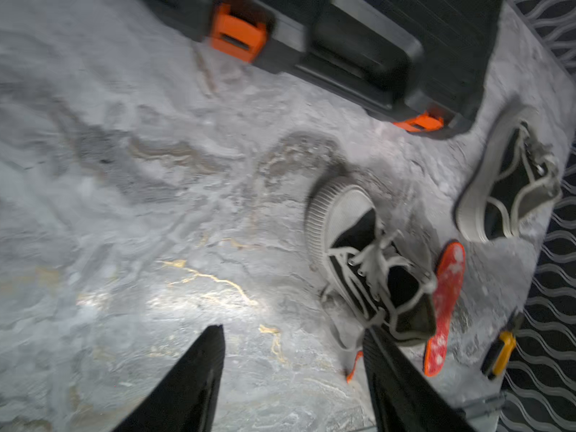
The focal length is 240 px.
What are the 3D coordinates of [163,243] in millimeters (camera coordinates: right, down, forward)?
(-121, 25, 239)

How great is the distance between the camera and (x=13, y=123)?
0.183 m

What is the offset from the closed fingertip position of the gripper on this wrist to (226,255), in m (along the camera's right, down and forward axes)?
(-0.069, -0.007, 0.168)

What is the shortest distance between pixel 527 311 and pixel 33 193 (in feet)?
3.123

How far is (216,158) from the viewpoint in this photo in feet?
0.797

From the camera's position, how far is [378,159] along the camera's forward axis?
0.324 metres

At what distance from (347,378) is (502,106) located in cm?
51.4

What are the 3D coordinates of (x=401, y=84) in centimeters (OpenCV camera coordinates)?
(11.7, -12.8, 24.0)

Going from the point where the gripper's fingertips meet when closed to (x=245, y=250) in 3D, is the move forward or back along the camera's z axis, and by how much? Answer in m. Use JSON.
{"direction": "forward", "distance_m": 0.176}

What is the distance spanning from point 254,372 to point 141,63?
1.084 feet

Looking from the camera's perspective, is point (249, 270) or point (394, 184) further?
point (394, 184)

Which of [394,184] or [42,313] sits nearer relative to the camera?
[42,313]

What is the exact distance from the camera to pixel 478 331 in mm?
515

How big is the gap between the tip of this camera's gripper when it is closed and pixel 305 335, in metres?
0.253

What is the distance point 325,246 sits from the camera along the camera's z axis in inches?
10.67

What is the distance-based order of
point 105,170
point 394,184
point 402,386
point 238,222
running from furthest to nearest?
1. point 394,184
2. point 238,222
3. point 105,170
4. point 402,386

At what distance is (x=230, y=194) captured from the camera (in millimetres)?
255

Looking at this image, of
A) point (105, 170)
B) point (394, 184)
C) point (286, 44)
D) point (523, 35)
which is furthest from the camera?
point (523, 35)

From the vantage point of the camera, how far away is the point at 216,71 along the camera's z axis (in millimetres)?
228

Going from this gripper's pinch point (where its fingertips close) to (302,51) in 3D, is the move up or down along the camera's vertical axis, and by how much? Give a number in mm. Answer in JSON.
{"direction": "up", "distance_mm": 169}

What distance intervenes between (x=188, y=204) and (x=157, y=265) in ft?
0.205

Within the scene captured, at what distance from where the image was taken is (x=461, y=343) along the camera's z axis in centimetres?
49.4

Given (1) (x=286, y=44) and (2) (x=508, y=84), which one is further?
(2) (x=508, y=84)

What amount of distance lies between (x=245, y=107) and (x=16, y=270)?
231mm

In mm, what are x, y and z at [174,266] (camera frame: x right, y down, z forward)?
(-113, 47, 247)

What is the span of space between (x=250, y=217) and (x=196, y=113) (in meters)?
0.110

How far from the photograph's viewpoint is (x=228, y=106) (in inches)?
9.35
